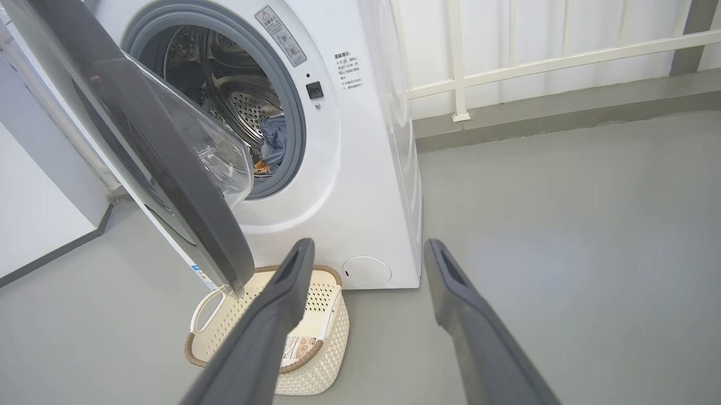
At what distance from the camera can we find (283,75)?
1.252 ft

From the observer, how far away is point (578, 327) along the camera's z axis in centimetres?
44.0

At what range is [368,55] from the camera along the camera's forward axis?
33.8 cm

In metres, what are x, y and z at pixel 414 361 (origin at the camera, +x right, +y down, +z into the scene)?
(0.095, 0.272, 0.470)

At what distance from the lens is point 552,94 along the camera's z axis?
3.602 ft

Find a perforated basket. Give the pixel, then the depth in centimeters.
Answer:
[333,332], 43.8 centimeters

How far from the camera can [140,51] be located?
39.9 centimetres

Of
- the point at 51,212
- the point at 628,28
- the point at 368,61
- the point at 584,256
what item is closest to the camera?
the point at 368,61

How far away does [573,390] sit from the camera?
37.2cm

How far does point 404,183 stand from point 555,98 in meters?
1.02

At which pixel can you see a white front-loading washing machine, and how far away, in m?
[366,168], 0.426 m

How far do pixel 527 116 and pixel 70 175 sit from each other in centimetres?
212.1

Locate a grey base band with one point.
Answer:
(534, 109)

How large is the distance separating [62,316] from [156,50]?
3.370 ft

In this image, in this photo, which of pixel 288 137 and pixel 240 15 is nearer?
pixel 240 15

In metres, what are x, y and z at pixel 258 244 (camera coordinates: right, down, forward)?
(-0.208, 0.088, 0.580)

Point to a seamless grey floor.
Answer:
(564, 236)

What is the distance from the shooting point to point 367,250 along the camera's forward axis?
530 mm

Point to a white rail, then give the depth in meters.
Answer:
(506, 73), 1.010 meters

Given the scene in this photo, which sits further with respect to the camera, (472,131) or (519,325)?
(472,131)

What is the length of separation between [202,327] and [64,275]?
3.742 ft

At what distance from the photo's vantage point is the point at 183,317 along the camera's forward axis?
0.73 metres
